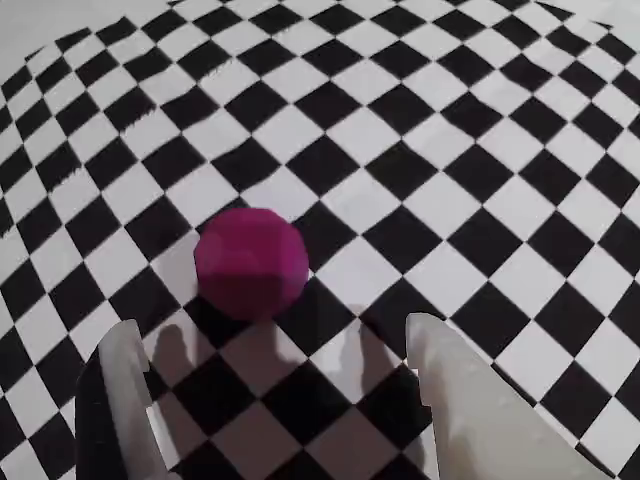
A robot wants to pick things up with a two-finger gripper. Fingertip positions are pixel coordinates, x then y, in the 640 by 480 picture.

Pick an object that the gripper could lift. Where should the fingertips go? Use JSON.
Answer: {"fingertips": [[177, 313], [340, 249]]}

